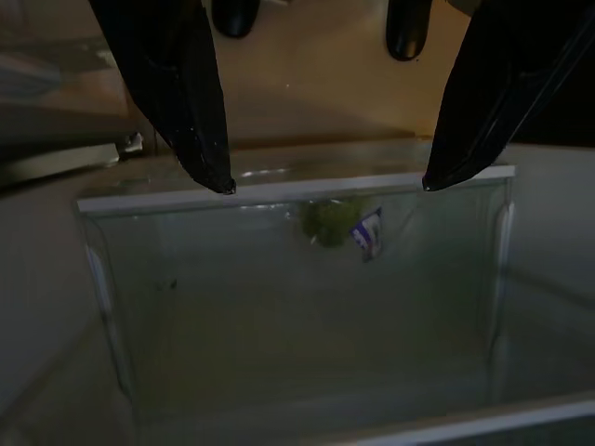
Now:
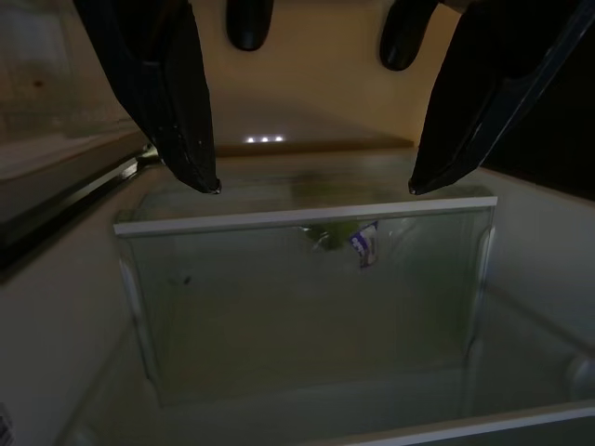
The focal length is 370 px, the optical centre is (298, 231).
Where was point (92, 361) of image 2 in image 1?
[40, 356]
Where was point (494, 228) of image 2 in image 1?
[512, 203]
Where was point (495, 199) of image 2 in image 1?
[512, 169]
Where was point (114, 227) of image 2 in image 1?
[78, 203]
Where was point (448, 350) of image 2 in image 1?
[468, 350]
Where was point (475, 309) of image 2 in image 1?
[496, 300]
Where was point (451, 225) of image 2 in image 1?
[464, 204]
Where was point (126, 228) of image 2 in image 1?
[94, 205]
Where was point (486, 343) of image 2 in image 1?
[512, 338]
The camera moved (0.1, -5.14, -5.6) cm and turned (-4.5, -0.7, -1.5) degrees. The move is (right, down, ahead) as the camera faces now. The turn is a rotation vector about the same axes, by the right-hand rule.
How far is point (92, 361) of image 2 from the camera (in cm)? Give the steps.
In image 1: (40, 356)
Lens distortion: small
Corrected for the turn = (40, 356) rotated by (4.5, 0.7, 1.5) degrees = (50, 317)
Shift in y = 317 - 361 = -44 px
Pixels from centre = 317 - 231 = 86 px
Depth = (focal length * move down - pixels from centre * move ahead) / shift = (370 * (-5.14) - 86 * (-5.6)) / (-44) = (-1901.8 - (-481.6)) / (-44) = -1420.2 / (-44) = 32.3 cm
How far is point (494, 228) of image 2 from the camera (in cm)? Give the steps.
In image 1: (512, 203)
Lens distortion: small
Corrected for the turn = (512, 203) rotated by (4.5, 0.7, 1.5) degrees = (521, 179)
Shift in y = 179 - 228 = -49 px
Pixels from centre = 179 - 231 = -52 px
Depth = (focal length * move down - pixels from centre * move ahead) / shift = (370 * (-5.14) - (-52) * (-5.6)) / (-49) = (-1901.8 - 291.2) / (-49) = -2193 / (-49) = 44.8 cm
